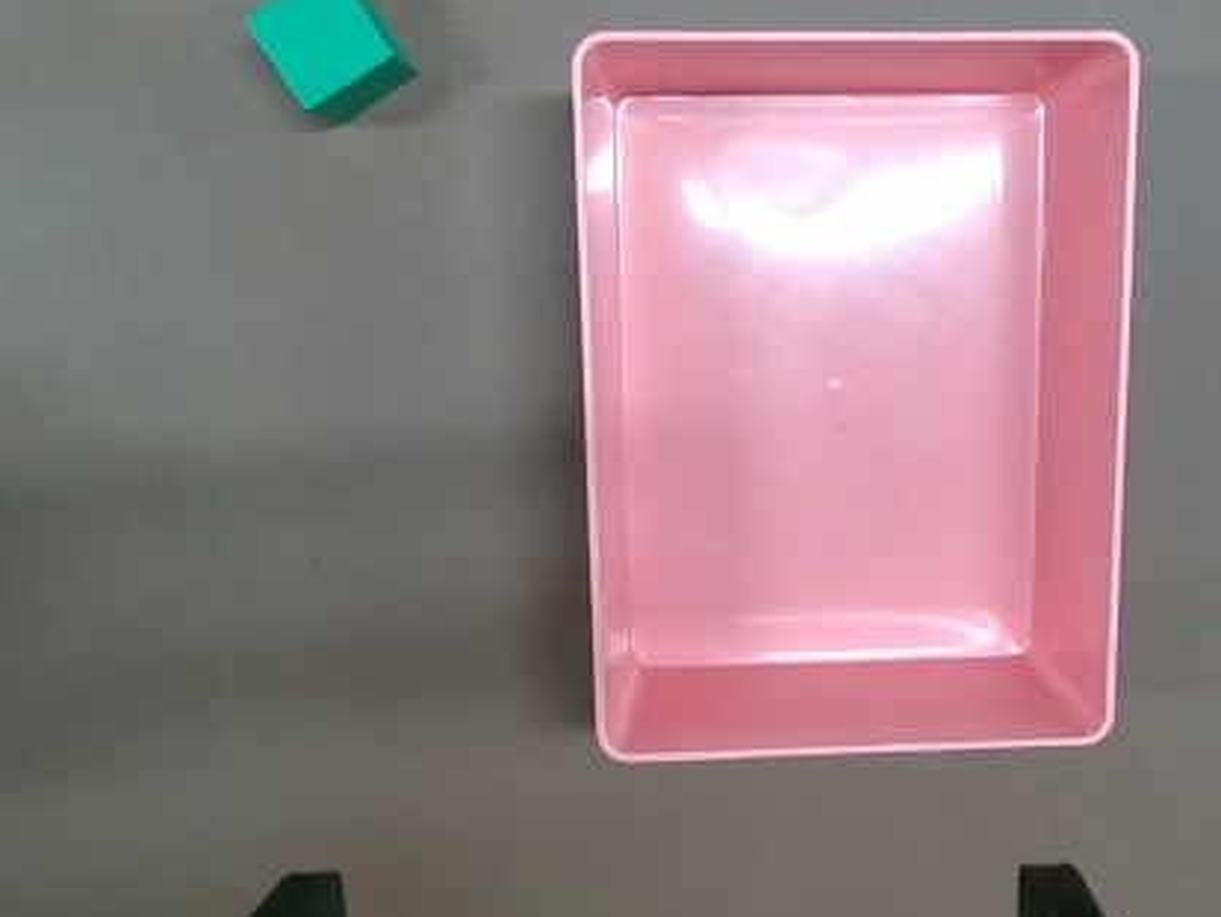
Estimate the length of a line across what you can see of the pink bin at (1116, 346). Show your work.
Real span: about 32.4 cm
Edge pixels: (855, 36), (855, 753)
Apparent span = 753 - 36 = 717 px
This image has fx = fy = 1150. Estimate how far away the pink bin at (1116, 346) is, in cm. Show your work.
Depth = focal length * real span / apparent span = 1150 * 32.4 / 717 = 52.0 cm
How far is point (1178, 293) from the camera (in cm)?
59.8
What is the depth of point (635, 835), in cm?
63.6
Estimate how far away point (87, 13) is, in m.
0.547
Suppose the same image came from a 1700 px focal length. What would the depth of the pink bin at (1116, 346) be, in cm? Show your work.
Depth = focal length * real span / apparent span = 1700 * 32.4 / 717 = 76.8 cm
